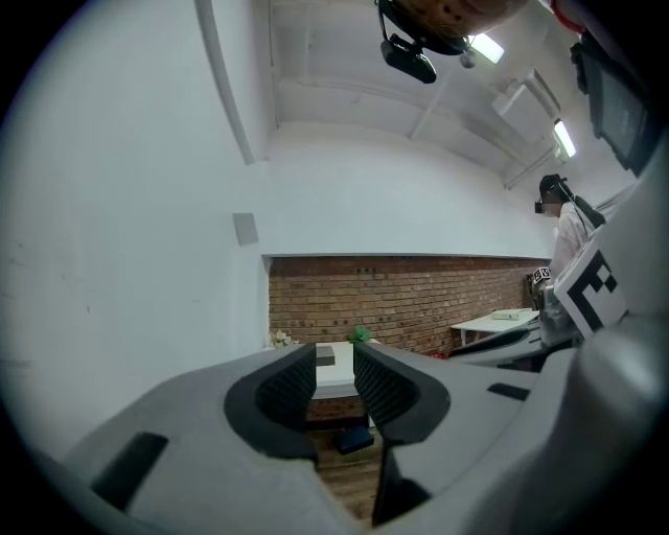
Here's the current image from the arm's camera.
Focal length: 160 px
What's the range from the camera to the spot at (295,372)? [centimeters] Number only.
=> 8.2
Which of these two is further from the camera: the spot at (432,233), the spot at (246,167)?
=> spot at (432,233)
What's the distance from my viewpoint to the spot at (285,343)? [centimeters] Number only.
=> 97.0
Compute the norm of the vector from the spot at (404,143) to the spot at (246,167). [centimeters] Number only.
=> 185.5
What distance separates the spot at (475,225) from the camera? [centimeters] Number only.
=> 142.6
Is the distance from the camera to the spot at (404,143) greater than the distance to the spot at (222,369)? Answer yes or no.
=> yes
